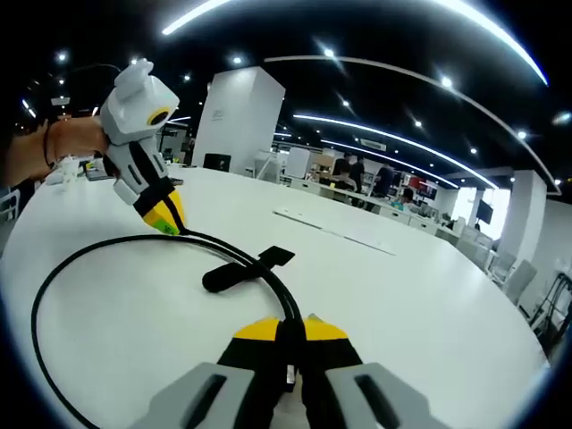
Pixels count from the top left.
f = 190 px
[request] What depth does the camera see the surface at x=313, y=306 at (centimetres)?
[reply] 16.1 centimetres.
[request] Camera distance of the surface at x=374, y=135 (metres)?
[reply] 4.509 metres.
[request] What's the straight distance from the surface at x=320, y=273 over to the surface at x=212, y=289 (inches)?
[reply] 5.1 inches.
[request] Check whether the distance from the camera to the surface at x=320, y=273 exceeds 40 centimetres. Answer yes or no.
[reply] No.
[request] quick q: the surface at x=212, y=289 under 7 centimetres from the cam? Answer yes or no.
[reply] No.
